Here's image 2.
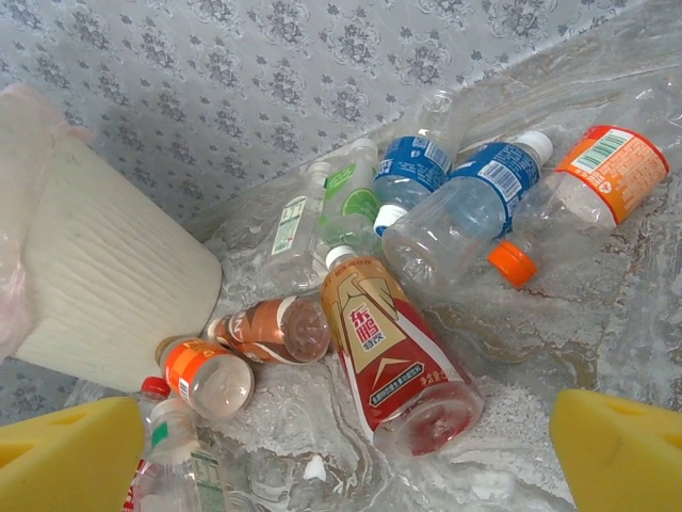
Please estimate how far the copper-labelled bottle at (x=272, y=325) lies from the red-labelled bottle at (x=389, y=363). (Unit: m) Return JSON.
{"value_m": 0.123}

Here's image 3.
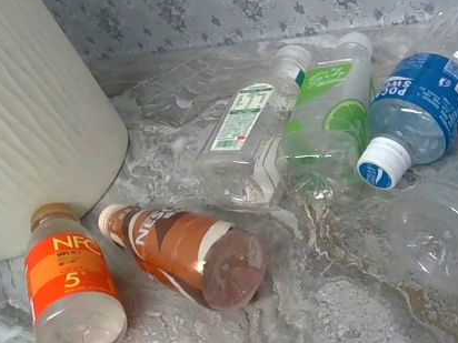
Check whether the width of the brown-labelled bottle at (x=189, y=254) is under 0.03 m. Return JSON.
{"value": false}

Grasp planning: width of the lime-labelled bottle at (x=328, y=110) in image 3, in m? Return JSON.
{"value_m": 0.054}

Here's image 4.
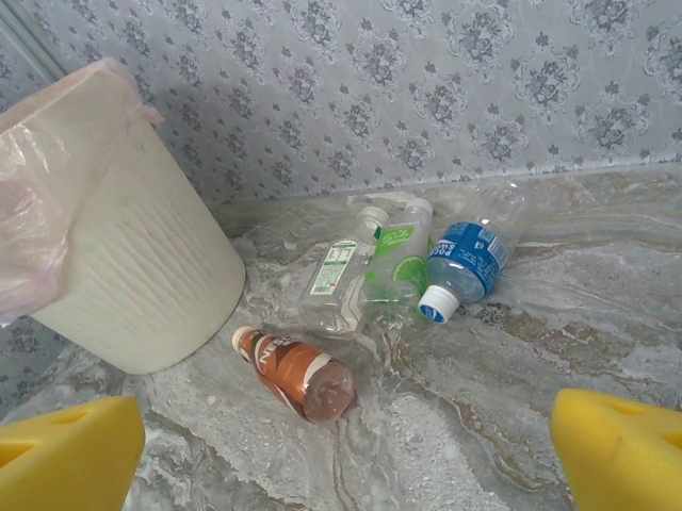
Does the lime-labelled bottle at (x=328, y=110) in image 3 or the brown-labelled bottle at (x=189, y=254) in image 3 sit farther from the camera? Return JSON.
{"value": "lime-labelled bottle"}

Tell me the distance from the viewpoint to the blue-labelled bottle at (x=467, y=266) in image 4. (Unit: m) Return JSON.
{"value_m": 0.361}

